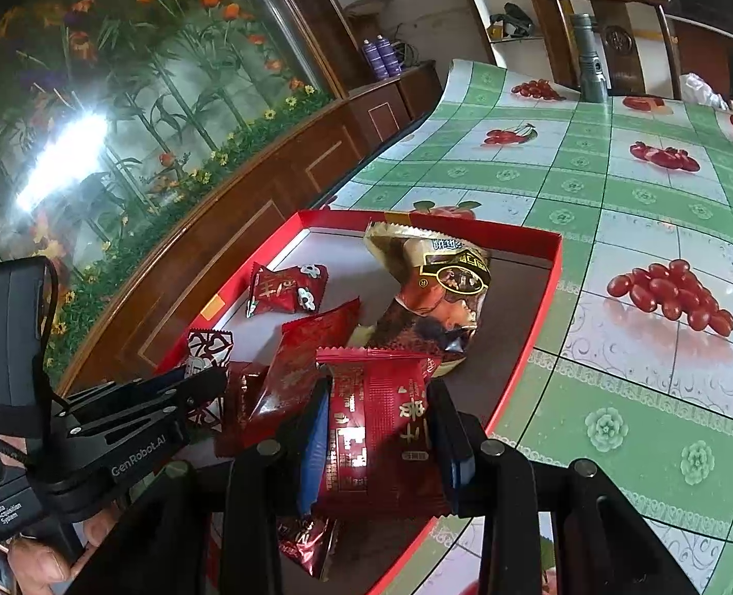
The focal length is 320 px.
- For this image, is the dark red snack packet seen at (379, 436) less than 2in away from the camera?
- Nope
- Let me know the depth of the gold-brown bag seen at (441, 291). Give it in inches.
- Roughly 5.6in from the viewpoint.
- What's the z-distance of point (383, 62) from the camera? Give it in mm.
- Point (383, 62) sits about 1143mm away.
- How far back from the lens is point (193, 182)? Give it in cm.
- Roughly 85.7cm.
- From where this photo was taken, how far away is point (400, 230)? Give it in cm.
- Around 16.8cm.
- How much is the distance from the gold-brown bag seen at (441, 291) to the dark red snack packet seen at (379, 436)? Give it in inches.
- Around 2.9in, point to point.
